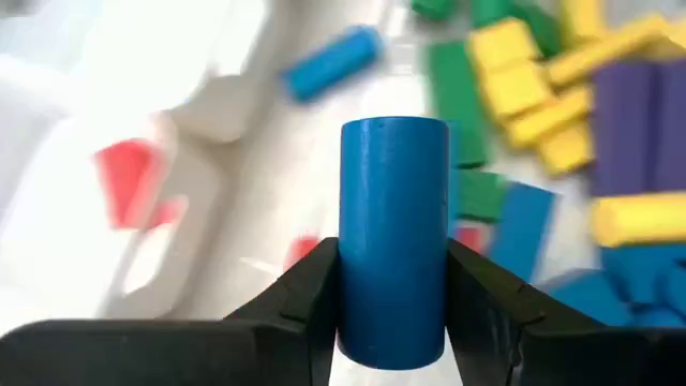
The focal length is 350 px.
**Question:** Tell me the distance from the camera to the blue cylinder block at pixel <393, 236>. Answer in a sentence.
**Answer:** The range from the camera to the blue cylinder block at pixel <393, 236> is 0.084m.

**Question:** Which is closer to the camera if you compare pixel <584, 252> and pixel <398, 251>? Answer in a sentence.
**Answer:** Between pixel <584, 252> and pixel <398, 251>, the one more in the foreground is pixel <398, 251>.

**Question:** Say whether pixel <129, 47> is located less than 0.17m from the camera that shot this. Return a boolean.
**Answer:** False

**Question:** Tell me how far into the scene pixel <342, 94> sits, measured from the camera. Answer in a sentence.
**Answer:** The depth of pixel <342, 94> is 0.265m.

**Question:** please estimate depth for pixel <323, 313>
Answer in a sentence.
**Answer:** In this image, the depth of pixel <323, 313> is roughly 0.076m.

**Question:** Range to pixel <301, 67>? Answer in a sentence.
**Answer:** Pixel <301, 67> appears at a camera distance of 0.259m.

